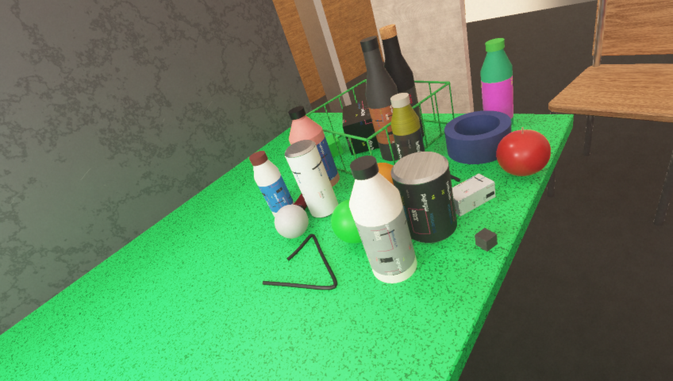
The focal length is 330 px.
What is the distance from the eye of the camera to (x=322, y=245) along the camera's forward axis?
534mm

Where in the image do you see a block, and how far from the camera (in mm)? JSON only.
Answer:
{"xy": [486, 239], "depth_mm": 420}

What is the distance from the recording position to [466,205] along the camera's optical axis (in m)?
0.49

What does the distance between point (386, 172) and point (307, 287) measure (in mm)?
213

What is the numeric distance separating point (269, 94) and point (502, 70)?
0.61 metres

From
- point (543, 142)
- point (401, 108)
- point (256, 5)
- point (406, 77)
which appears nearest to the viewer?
point (543, 142)

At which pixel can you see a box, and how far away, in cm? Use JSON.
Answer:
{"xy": [472, 194], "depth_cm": 48.1}

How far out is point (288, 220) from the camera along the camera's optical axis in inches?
21.11

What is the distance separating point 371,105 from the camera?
62.6 centimetres

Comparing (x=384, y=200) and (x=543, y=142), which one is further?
(x=543, y=142)

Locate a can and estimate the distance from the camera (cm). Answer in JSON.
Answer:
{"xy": [312, 178], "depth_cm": 54.4}

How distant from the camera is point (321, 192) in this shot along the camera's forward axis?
1.844 ft

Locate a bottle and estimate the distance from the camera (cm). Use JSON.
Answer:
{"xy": [270, 182], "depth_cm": 58.9}

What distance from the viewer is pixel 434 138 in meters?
0.70

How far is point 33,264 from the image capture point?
0.62 m

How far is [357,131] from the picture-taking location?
718 mm

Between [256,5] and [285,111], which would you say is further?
[285,111]

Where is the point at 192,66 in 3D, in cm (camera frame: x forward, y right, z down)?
(78.0, -33.6, -29.0)

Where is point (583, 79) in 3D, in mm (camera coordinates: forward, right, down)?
(1407, 1039, -465)

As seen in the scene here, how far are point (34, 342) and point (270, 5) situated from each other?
0.89 m

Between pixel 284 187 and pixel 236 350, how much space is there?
0.931 feet
